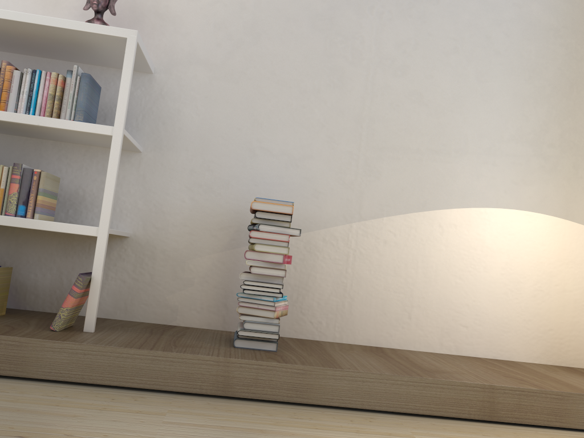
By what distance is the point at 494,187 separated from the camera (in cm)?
296

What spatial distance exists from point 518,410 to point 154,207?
2.02 metres

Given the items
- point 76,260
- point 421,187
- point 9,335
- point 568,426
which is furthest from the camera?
point 421,187

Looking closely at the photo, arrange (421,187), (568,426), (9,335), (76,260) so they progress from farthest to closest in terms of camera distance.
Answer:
(421,187) > (76,260) > (568,426) > (9,335)

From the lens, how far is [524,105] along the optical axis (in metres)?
3.01

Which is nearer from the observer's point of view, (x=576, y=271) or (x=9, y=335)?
(x=9, y=335)

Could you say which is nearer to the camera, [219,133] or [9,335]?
[9,335]

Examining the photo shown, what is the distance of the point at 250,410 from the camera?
192 centimetres

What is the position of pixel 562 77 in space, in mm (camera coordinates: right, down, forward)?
(1626, -850, 3045)

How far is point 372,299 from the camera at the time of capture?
9.30ft

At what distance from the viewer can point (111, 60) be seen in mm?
2670

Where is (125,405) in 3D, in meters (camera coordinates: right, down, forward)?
(-0.59, 0.67, 1.81)

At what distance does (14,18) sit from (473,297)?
2.74 m

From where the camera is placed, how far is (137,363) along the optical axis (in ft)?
6.58

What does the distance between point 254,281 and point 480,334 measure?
1.41 m

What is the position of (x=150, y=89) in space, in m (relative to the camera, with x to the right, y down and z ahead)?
(-0.78, -0.71, 2.79)

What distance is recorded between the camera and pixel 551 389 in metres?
2.18

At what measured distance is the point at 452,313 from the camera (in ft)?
9.44

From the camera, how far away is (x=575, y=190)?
3004 mm

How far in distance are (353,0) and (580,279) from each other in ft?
6.91

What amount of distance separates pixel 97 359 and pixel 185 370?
35 cm

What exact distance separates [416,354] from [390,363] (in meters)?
0.42
